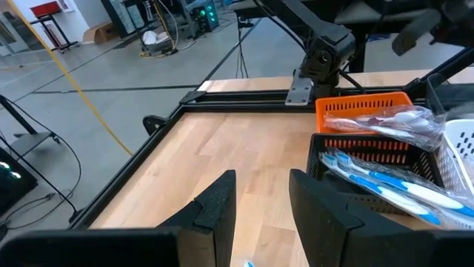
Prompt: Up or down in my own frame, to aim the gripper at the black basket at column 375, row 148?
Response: down

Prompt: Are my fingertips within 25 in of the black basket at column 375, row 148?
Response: yes

